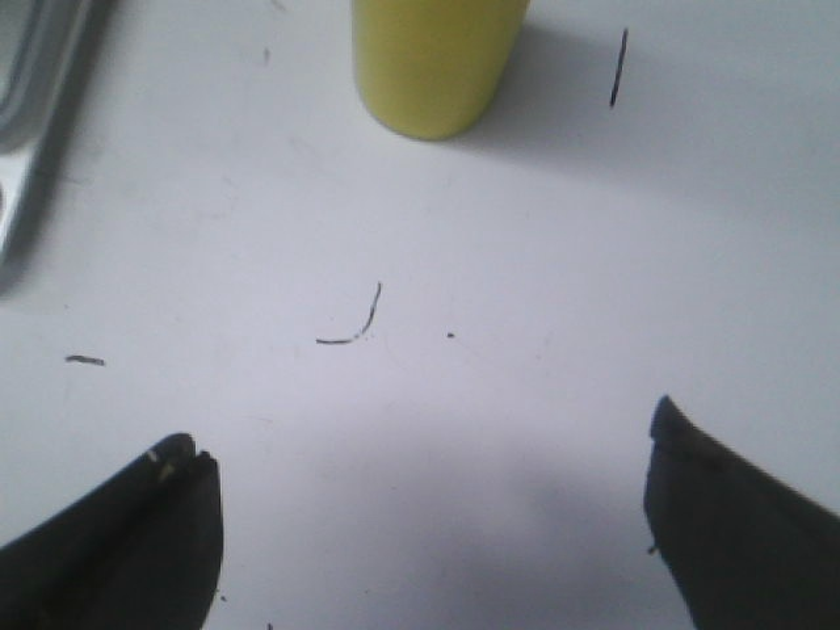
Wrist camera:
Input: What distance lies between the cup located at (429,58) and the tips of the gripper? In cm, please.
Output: 15.8 cm
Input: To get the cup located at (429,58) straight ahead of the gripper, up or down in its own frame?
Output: up
